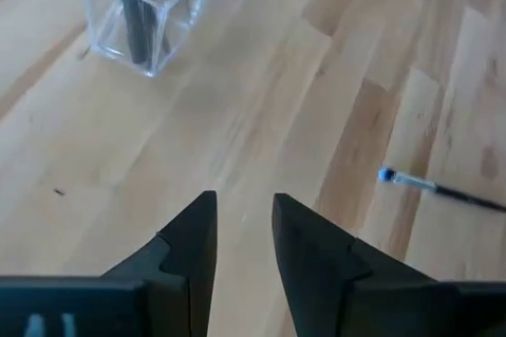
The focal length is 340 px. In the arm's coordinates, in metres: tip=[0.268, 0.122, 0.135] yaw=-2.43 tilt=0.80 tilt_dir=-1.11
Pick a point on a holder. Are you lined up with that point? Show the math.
Holder: at (147, 13)
Going straight down, the gripper lands at: (186, 259)
Offset right in the picture: about -0.042 m
Offset up in the picture: about 0.149 m
Picture right, in the arm's axes = (cos(yaw), sin(yaw)) = (cos(-2.43), sin(-2.43)) = (-0.757, -0.653)
Picture up, in the arm's axes = (-sin(yaw), cos(yaw)) = (0.653, -0.757)
Move = offset right * picture right + offset up * picture up = -0.042 * (-0.757, -0.653) + 0.149 * (0.653, -0.757) = (0.129, -0.085) m
New position = tip + move = (0.268, 0.122) + (0.129, -0.085) = (0.397, 0.037) m
Length of the move = sqrt(0.129^2 + (-0.085)^2) = 0.154 m
Lined up (within 0.02 m)? 0.154 >= 0.02, so no
